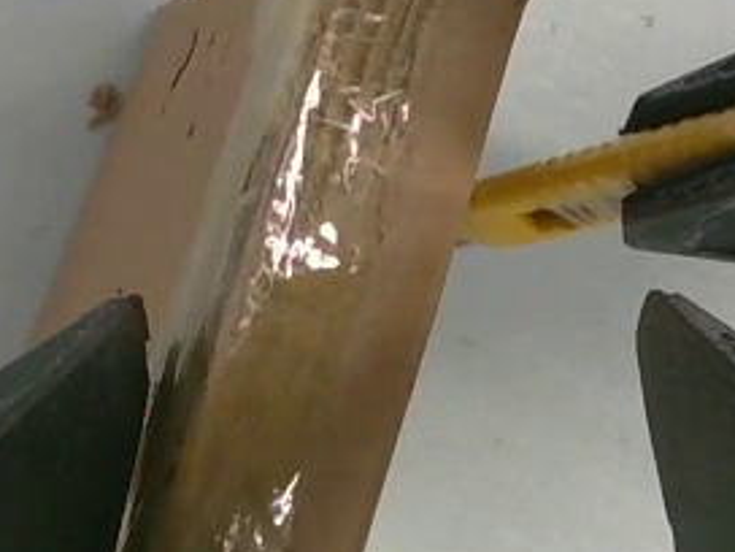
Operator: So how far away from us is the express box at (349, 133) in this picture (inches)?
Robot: Looks like 5.8 in.
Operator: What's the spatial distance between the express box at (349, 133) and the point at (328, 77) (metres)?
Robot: 0.008 m or so.
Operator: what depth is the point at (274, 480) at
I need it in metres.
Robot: Around 0.143 m.
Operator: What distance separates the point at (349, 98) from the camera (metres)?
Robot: 0.147 m, roughly.
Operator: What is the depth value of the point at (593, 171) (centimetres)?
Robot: Looks like 19.1 cm.
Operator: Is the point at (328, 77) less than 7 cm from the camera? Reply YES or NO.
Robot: NO
